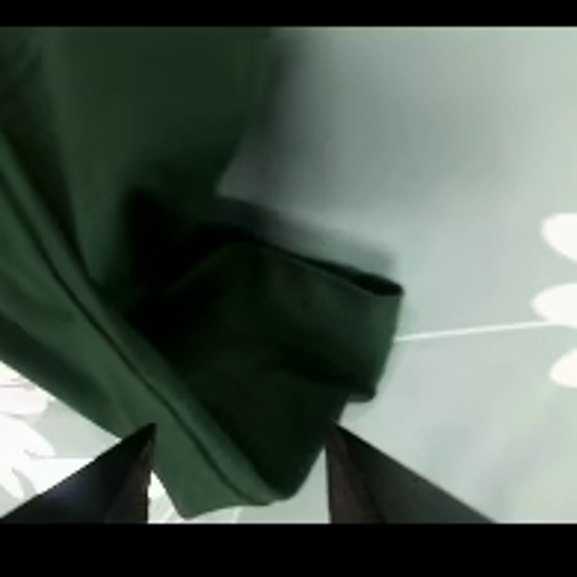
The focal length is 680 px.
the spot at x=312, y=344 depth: 224mm
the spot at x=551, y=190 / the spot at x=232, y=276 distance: 97mm
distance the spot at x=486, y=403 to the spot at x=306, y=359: 59mm
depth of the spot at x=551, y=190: 191mm
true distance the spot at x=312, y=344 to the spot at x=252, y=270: 31mm
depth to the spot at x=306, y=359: 224mm
